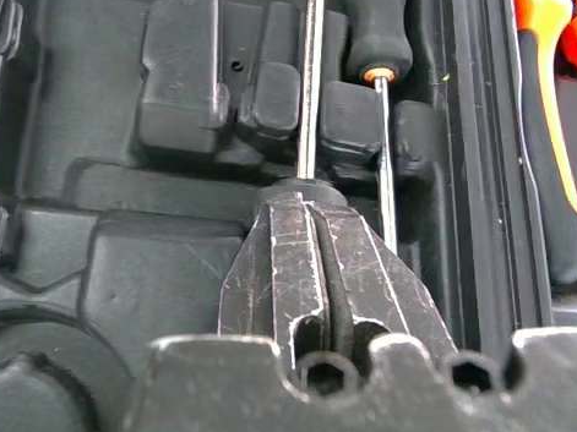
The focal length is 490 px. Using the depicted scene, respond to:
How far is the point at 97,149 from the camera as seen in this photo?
0.133m

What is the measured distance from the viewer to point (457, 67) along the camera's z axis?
14.4 cm

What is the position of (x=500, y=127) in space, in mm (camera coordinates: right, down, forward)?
(61, -26, 140)

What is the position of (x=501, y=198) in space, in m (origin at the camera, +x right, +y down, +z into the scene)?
(0.058, -0.005, 0.134)

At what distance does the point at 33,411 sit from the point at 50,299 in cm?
2.3

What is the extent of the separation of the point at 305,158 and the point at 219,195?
27 millimetres

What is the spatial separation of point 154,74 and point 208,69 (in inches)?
0.58

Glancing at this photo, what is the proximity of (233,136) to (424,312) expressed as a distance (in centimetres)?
7.9

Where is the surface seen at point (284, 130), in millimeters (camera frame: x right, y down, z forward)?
(-1, -23, 128)

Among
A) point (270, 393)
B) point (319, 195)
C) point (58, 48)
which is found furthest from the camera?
point (58, 48)

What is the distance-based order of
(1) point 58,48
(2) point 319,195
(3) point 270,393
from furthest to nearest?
1. (1) point 58,48
2. (2) point 319,195
3. (3) point 270,393

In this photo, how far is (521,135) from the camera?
13.9cm

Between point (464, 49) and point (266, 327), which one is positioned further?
point (464, 49)

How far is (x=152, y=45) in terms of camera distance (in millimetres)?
125

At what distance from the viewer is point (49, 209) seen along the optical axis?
0.378 feet

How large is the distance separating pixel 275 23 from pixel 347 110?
0.035 metres

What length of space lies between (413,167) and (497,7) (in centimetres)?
6.4

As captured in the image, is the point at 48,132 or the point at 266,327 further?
the point at 48,132

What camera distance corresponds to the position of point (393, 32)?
0.487 ft

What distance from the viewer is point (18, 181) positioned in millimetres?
121

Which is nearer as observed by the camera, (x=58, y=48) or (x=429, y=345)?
(x=429, y=345)

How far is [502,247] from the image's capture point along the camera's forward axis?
129mm

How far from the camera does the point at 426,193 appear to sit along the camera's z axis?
0.138 meters
